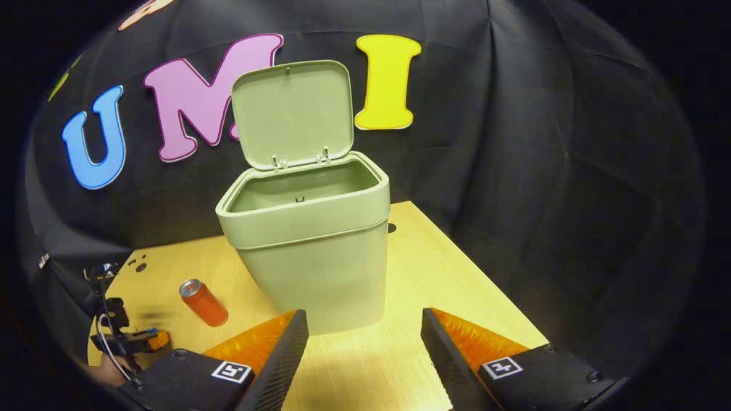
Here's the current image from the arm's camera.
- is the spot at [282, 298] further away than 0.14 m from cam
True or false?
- True
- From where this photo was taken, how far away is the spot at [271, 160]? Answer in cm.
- Around 36.8 cm
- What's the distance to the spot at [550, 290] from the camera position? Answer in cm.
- Around 53.0 cm
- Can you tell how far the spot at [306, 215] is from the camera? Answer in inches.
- Around 8.6 in
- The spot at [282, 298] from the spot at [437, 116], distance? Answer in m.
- Around 0.607 m
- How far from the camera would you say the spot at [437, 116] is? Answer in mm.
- Around 581 mm
